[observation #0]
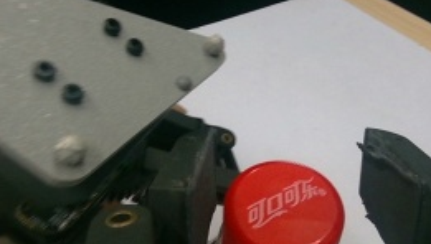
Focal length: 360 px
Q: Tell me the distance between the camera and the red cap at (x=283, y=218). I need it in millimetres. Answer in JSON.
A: {"result_mm": 87}
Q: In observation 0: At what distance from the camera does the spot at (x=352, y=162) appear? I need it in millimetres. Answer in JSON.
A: {"result_mm": 334}
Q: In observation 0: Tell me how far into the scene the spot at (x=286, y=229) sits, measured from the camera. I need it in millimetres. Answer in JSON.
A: {"result_mm": 84}
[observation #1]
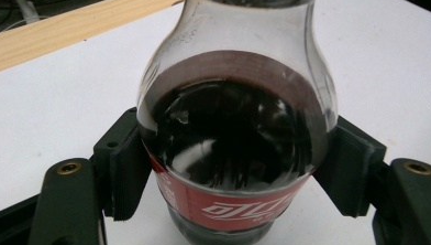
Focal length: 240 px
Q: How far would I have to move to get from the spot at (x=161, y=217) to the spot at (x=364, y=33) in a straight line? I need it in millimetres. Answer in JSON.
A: {"result_mm": 309}
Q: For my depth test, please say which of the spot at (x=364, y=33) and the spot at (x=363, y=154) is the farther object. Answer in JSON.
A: {"result": "spot at (x=364, y=33)"}
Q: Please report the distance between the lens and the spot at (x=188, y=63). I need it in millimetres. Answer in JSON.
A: {"result_mm": 70}
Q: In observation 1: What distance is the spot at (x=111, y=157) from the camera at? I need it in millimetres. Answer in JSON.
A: {"result_mm": 71}
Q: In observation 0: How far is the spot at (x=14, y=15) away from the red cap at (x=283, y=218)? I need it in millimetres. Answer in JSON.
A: {"result_mm": 73}
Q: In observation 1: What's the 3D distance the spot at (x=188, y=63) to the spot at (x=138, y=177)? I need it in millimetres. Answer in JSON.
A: {"result_mm": 45}
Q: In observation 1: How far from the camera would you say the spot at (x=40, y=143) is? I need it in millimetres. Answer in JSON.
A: {"result_mm": 180}
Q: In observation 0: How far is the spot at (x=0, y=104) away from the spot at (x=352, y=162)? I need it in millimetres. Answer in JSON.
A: {"result_mm": 318}
